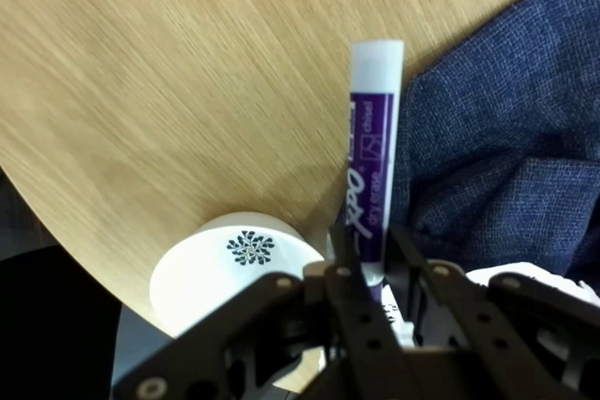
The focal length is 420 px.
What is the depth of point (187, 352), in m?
0.092
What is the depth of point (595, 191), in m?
0.292
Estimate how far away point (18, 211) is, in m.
1.217
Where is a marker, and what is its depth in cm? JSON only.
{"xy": [376, 60], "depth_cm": 13.7}
